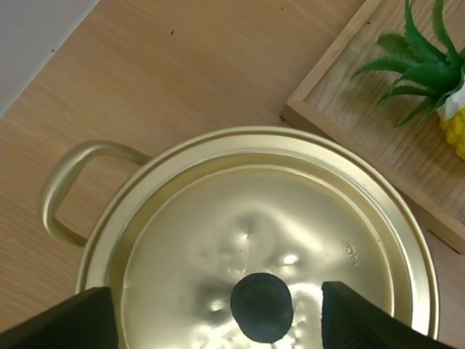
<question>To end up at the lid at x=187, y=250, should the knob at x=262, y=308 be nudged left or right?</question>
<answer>left</answer>
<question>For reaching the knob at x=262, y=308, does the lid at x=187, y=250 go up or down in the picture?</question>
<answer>down</answer>
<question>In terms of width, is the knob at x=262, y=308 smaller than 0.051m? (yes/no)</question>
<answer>yes</answer>
